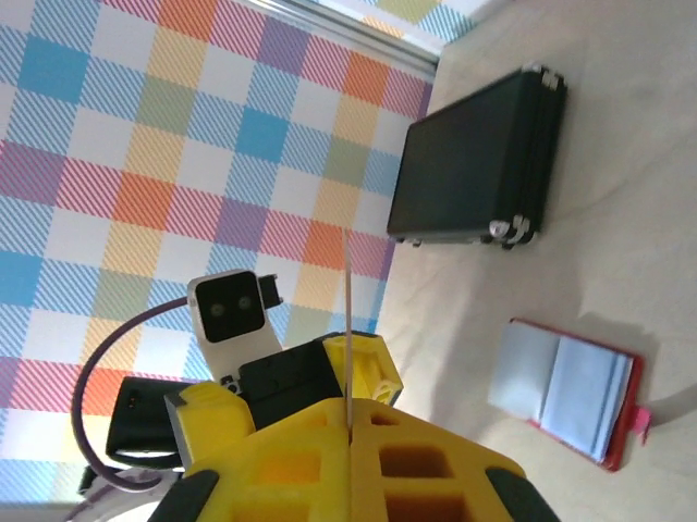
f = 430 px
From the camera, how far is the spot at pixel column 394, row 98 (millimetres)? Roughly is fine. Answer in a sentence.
Relative to the camera, the spot at pixel column 394, row 98 sits at a depth of 907 millimetres.
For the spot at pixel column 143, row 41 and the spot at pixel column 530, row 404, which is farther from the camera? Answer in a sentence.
Comparing the spot at pixel column 530, row 404 and the spot at pixel column 143, row 41, the more distant object is the spot at pixel column 143, row 41.
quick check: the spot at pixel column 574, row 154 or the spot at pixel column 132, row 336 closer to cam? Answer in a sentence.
Out of the spot at pixel column 574, row 154 and the spot at pixel column 132, row 336, closest to the camera is the spot at pixel column 574, row 154.
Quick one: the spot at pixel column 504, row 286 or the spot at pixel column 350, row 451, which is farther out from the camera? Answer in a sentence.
Of the spot at pixel column 350, row 451 and the spot at pixel column 504, row 286, the more distant from the viewpoint is the spot at pixel column 504, row 286.
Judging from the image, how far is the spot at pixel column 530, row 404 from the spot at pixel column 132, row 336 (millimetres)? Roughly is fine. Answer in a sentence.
In the real scene, the spot at pixel column 530, row 404 and the spot at pixel column 132, row 336 are separated by 634 millimetres, point to point.
